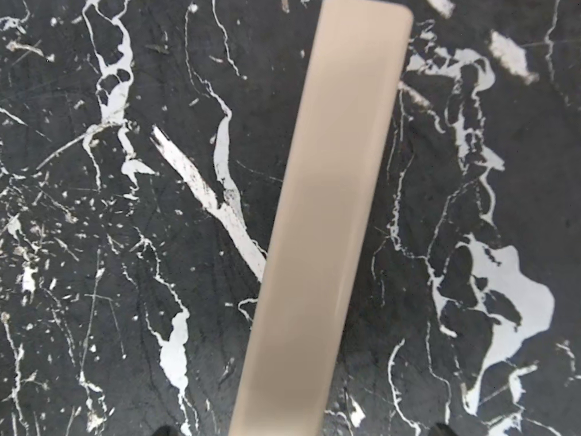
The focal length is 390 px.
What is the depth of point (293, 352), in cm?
11.2
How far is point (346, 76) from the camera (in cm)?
11.0
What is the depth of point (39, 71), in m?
0.162
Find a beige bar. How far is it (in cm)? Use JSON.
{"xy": [357, 57], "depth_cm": 11.0}
